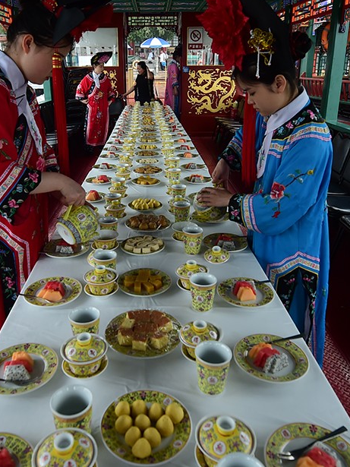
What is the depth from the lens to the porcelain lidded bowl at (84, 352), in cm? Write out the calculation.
Edges: (61, 351), (107, 351)
Physical size across the line of sight ≈ 13.2 cm
Size in the image = 107 - 61 = 46 px
Focal length ≈ 400 px
Distance = focal length × physical size / size in the image = 400 × 13.2 / 46 = 114.8 cm
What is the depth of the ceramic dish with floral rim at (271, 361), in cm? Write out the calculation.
Edges: (234, 350), (308, 367)
Physical size across the line of sight ≈ 23.1 cm
Size in the image = √((308 - 234)² + (367 - 350)²) = 76 px
Distance = focal length × physical size / size in the image = 400 × 23.1 / 76 = 121.6 cm
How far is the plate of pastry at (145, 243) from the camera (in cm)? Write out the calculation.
Edges: (120, 244), (164, 244)
Physical size across the line of sight ≈ 21.4 cm
Size in the image = 164 - 120 = 44 px
Distance = focal length × physical size / size in the image = 400 × 21.4 / 44 = 194.5 cm
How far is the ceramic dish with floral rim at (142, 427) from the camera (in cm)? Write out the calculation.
Edges: (100, 428), (192, 428)
Physical size across the line of sight ≈ 21.9 cm
Size in the image = 192 - 100 = 92 px
Distance = focal length × physical size / size in the image = 400 × 21.9 / 92 = 95.2 cm
